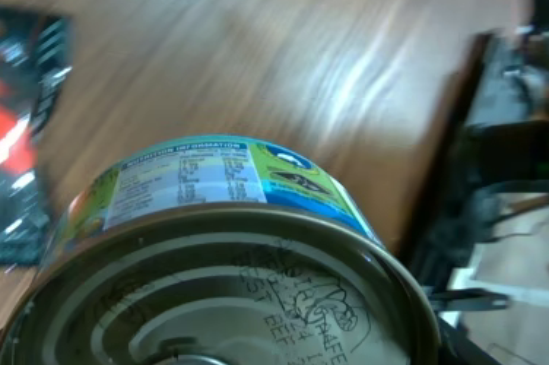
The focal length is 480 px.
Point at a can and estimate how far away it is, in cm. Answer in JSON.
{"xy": [222, 317], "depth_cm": 7.5}
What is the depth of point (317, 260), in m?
0.073
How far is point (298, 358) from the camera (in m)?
0.078
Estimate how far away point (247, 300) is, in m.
0.074
